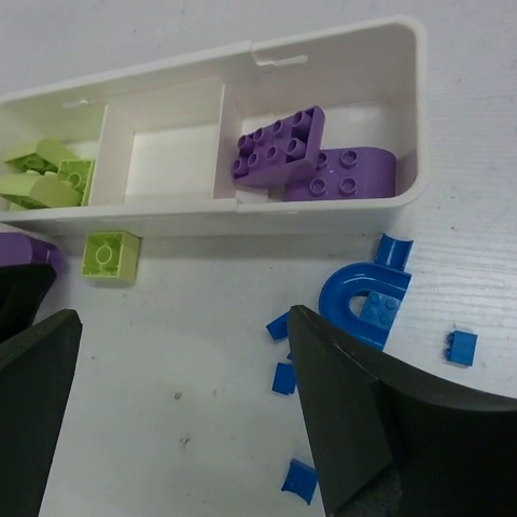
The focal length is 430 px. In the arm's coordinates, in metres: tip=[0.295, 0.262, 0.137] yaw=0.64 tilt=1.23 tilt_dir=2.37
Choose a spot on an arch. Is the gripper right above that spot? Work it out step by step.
Arch: at (366, 301)
Spot straight below the gripper: (269, 351)
Error right in the image ~ 0.058 m
Error up in the image ~ 0.021 m
Image right, in the arm's axes = (cos(yaw), sin(yaw)) = (cos(0.64), sin(0.64)) = (0.802, 0.597)
Image up, in the arm's axes = (-sin(yaw), cos(yaw)) = (-0.597, 0.802)
Move = error right * image right + error up * image up = 0.058 * (0.802, 0.597) + 0.021 * (-0.597, 0.802) = (0.034, 0.051) m
Target = tip + move = (0.295, 0.262) + (0.034, 0.051) = (0.329, 0.313) m
Length of the move = sqrt(0.034**2 + 0.051**2) = 0.061 m
Lined up (within 0.02 m)? 0.061 >= 0.02, so no
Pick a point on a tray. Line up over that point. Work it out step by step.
Tray: at (281, 215)
Spot straight below the gripper: (269, 351)
Error right in the image ~ 0.024 m
Error up in the image ~ 0.061 m
Image right, in the arm's axes = (cos(yaw), sin(yaw)) = (cos(0.64), sin(0.64)) = (0.802, 0.597)
Image up, in the arm's axes = (-sin(yaw), cos(yaw)) = (-0.597, 0.802)
Move = error right * image right + error up * image up = 0.024 * (0.802, 0.597) + 0.061 * (-0.597, 0.802) = (-0.017, 0.063) m
Target = tip + move = (0.295, 0.262) + (-0.017, 0.063) = (0.278, 0.325) m
Length of the move = sqrt((-0.017)**2 + 0.063**2) = 0.065 m
Lined up before moving (within 0.02 m)? 0.065 >= 0.02, so no
